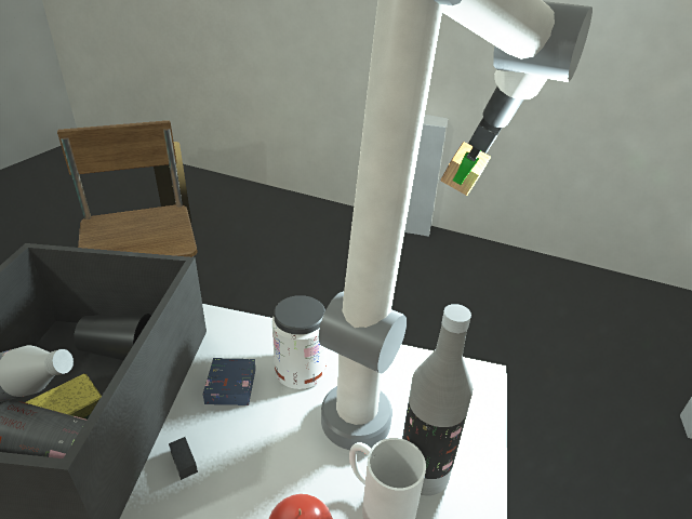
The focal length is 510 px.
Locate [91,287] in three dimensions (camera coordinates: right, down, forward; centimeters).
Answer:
(-45.5, 4.9, 90.5)

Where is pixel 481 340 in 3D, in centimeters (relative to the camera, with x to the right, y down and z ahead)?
(62.1, 36.8, 231.4)

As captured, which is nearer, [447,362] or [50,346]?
[447,362]

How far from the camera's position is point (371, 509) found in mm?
638

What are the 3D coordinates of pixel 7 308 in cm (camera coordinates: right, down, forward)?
(-55.5, 8.1, 82.9)

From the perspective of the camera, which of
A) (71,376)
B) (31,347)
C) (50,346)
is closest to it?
(31,347)

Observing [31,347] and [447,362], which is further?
[31,347]

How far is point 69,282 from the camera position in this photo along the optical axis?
0.903m

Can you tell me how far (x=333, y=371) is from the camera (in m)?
0.887

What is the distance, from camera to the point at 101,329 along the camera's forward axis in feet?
2.761

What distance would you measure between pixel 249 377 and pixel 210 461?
0.471ft

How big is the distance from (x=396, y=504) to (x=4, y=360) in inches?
20.00

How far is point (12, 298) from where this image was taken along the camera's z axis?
0.839 m

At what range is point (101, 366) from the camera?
2.864 ft

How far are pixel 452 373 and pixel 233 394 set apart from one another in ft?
1.247

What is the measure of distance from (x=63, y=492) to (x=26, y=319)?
16.87 inches

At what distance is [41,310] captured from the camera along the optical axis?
0.917m

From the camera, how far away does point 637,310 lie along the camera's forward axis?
2.533 metres

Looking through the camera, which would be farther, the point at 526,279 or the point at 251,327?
the point at 526,279

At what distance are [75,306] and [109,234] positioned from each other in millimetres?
1253

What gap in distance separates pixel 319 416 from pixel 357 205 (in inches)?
15.17

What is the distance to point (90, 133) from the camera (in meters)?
1.997

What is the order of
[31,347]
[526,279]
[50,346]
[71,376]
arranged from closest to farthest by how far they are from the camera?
[31,347], [71,376], [50,346], [526,279]
